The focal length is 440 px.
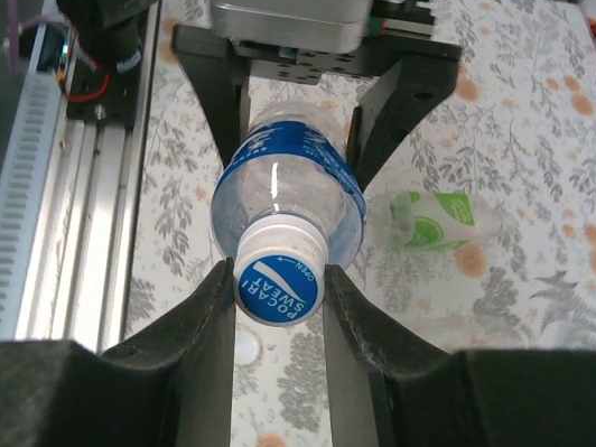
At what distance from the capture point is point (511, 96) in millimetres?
651

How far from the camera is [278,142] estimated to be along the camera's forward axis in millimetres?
172

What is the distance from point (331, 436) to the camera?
0.232ft

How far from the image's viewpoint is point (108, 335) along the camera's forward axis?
0.399 meters

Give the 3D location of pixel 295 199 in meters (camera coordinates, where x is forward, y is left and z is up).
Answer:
(0.159, 0.001, 0.008)

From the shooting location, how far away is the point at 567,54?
72.5 centimetres

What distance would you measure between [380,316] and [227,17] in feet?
0.275

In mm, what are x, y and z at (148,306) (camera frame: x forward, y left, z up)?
(417, 143, -79)

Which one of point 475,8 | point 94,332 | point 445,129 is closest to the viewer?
point 94,332

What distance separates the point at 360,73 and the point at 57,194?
1.192 ft

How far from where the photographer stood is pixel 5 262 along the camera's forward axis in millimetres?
401

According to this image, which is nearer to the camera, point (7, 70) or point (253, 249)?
point (253, 249)

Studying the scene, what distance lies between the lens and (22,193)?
428 millimetres

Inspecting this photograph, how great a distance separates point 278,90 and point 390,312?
300mm

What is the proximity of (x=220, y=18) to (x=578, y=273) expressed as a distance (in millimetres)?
591

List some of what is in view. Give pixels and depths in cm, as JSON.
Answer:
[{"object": "half-hidden green bottle", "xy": [437, 219], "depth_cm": 46.5}, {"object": "blue-label bottle", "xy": [286, 191], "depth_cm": 16.0}]

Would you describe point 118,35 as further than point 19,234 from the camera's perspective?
Yes

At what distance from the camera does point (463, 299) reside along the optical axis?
50.3 centimetres
